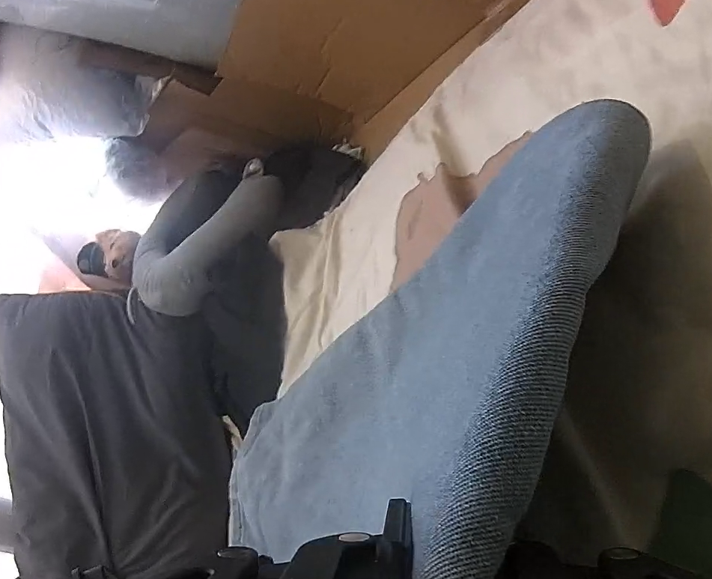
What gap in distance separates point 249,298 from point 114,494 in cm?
41.3

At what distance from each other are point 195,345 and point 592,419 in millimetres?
692

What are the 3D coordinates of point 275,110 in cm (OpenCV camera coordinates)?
(-11.8, -25.5, 75.4)

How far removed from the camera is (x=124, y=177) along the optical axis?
859mm

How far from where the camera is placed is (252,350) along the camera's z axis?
2.179ft

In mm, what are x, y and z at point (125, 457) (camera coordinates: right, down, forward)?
(-370, 246, 792)

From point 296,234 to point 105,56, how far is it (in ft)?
1.39

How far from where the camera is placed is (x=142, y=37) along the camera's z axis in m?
0.68

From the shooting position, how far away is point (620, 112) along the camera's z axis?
5.90 inches

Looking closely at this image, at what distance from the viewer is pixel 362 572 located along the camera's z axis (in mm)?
85

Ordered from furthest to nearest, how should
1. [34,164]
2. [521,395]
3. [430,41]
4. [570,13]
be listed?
[34,164] → [430,41] → [570,13] → [521,395]

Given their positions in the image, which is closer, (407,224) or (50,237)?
(407,224)

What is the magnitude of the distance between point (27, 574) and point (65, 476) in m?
0.21

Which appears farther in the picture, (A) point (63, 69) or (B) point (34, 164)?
(B) point (34, 164)

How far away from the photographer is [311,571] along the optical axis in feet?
0.25

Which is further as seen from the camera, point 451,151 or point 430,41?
point 430,41

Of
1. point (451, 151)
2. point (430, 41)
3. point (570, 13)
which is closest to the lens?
point (570, 13)

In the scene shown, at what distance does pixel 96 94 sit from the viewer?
0.72 m

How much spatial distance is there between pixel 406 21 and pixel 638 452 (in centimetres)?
48.5

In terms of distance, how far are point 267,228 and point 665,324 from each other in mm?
597

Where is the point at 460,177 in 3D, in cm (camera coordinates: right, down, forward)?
(7.2, -8.1, 38.6)

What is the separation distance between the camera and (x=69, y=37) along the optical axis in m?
0.69

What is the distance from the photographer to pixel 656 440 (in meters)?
0.17
